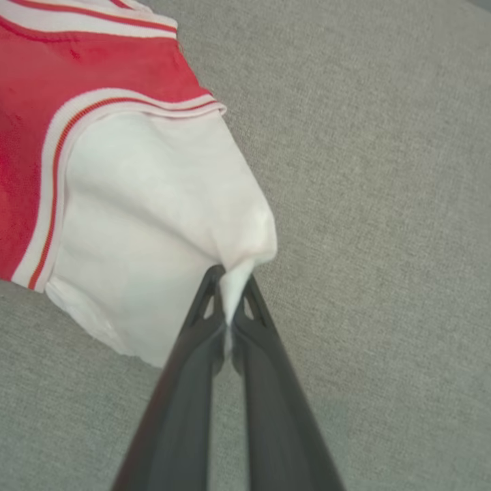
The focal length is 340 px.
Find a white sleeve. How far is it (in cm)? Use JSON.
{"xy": [149, 225], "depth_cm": 14.9}
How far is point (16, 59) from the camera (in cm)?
17.2
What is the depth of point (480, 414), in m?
0.189
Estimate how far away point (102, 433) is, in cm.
17.1
